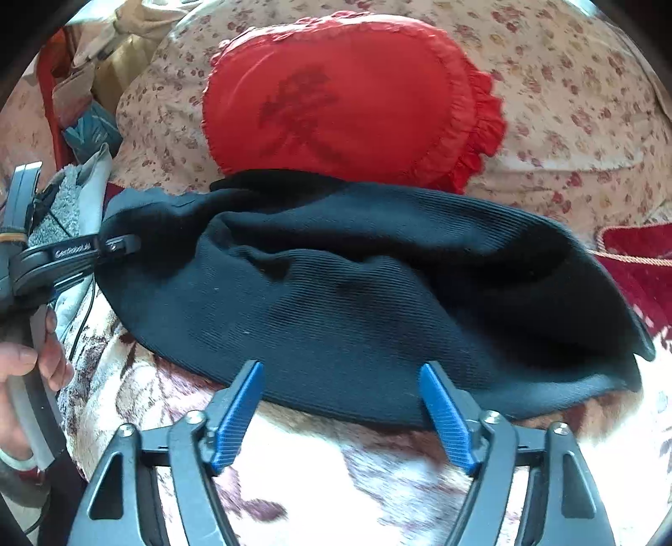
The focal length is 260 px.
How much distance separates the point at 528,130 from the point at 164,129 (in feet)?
2.417

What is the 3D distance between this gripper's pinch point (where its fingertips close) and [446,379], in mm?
54

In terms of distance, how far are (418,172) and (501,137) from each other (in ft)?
0.429

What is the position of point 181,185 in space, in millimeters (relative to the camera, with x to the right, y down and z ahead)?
(-343, -246, 456)

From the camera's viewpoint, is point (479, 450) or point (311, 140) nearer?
point (479, 450)

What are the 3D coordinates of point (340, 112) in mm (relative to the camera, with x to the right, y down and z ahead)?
(3, -208, 237)

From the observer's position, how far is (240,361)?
157 mm

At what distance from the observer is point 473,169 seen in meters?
0.286

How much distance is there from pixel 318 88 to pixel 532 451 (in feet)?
1.125

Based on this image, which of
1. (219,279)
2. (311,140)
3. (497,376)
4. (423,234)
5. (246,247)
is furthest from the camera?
(311,140)

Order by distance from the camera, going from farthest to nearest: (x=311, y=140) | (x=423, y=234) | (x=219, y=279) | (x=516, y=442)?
(x=311, y=140)
(x=219, y=279)
(x=423, y=234)
(x=516, y=442)

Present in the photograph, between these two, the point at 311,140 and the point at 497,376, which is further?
the point at 311,140

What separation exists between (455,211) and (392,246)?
50mm

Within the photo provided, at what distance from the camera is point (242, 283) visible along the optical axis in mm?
200

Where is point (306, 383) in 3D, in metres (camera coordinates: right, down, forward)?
(-0.018, 0.050, 0.144)

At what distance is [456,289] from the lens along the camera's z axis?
148 mm

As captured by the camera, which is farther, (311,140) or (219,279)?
(311,140)

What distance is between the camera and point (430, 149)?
25.1 cm

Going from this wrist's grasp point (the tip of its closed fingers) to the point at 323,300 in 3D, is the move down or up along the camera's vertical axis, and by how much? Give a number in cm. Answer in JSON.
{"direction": "up", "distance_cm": 3.4}

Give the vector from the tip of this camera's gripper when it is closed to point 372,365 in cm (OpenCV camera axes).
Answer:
(1.9, 0.3, 1.8)

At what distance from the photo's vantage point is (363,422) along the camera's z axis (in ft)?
0.439

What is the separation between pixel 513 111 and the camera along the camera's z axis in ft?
0.811

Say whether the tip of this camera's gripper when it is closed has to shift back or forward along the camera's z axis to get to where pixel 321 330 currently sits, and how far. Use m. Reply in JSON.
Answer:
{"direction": "forward", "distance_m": 0.036}

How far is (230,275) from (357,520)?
0.662ft

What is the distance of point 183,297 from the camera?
0.644 feet

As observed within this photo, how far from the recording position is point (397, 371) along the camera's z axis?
14.3 cm

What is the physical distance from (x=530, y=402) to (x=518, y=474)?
0.049 metres
